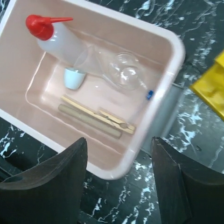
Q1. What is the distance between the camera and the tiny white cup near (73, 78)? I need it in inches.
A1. 16.3 inches

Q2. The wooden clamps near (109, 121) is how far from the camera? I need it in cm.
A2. 41.5 centimetres

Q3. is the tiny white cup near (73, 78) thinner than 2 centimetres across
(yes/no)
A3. no

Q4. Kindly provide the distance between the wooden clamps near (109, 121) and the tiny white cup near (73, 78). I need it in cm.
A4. 11.5 centimetres

